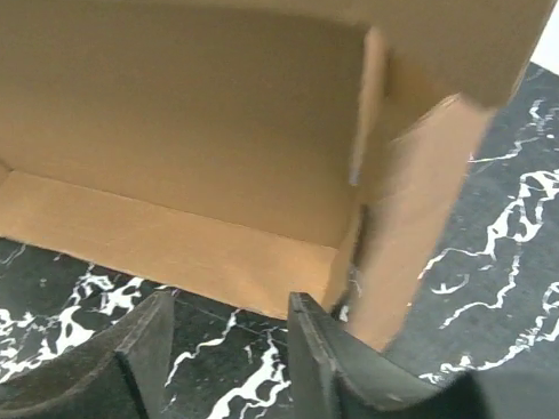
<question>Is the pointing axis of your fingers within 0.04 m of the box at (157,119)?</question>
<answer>No.</answer>
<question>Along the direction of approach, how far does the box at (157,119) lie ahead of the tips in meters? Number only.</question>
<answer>0.143</answer>
